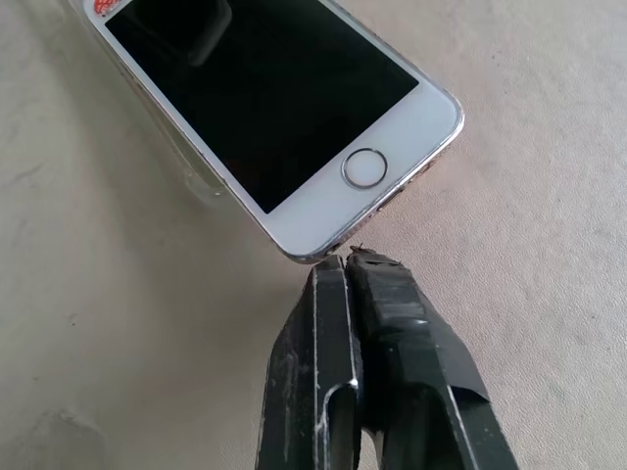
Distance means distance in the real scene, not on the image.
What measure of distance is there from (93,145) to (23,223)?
0.03 meters

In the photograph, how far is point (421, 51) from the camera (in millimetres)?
127

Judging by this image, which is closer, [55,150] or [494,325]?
[494,325]

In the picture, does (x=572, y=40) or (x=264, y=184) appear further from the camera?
(x=572, y=40)

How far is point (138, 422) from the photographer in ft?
0.35

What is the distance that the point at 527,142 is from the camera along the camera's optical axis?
116 mm

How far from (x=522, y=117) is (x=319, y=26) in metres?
0.07

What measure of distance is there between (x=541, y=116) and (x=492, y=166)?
0.078 feet

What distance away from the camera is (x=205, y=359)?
0.349ft

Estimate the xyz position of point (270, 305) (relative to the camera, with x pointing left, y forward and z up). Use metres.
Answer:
(0.011, 0.109, -0.020)

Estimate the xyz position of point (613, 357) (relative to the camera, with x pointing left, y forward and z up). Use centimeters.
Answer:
(-8.0, 10.0, -3.2)

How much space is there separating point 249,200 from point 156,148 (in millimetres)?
53

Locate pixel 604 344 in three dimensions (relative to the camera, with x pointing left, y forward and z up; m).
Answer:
(-0.078, 0.100, -0.029)

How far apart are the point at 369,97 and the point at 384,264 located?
4.4cm

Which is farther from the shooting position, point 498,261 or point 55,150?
point 55,150

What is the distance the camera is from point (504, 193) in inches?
4.44

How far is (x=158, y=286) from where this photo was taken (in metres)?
0.12

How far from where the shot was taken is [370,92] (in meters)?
0.10

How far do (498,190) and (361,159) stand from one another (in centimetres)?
4.7

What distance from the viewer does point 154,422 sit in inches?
4.12

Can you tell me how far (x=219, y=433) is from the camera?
0.10 meters
